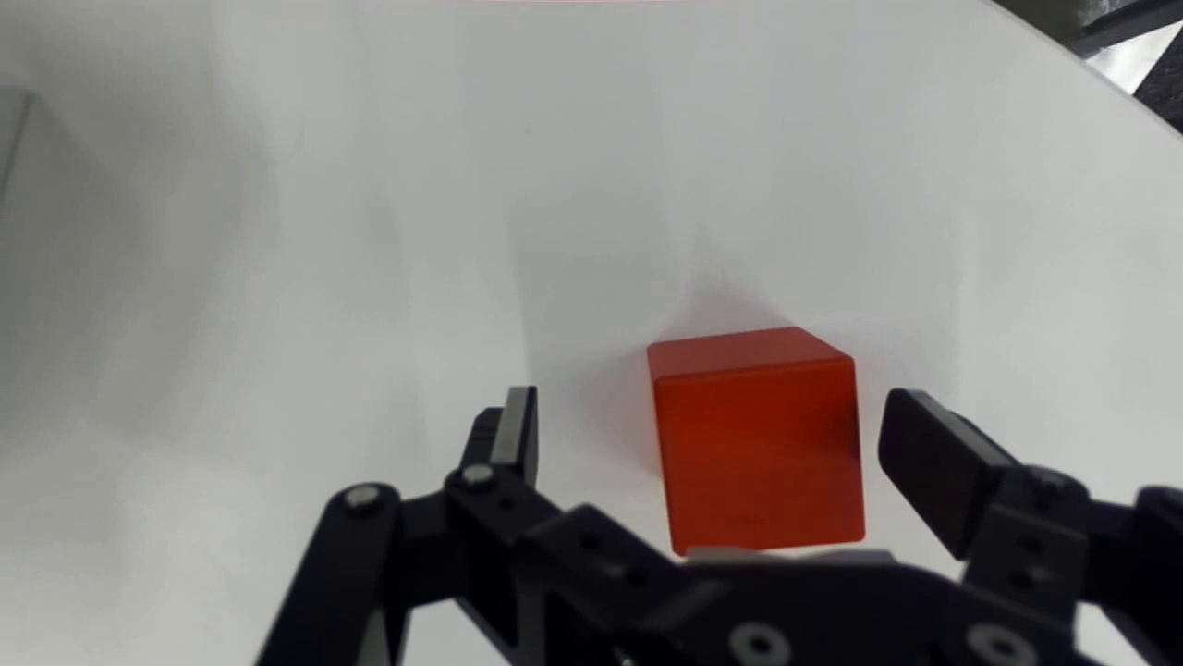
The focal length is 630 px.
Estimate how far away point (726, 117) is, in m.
0.193
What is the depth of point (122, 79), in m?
0.204
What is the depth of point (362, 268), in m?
0.210
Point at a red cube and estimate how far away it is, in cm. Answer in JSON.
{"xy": [762, 458], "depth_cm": 16.0}
